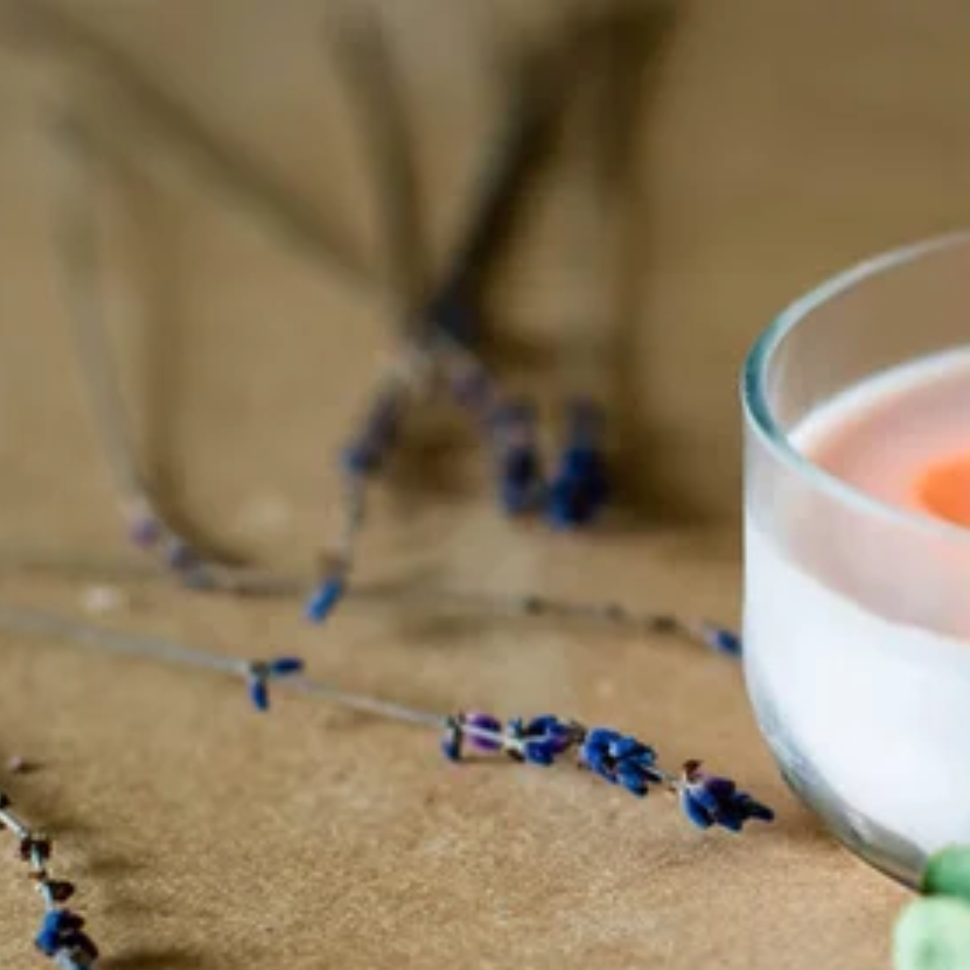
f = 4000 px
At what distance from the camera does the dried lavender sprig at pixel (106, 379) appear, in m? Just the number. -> 0.631
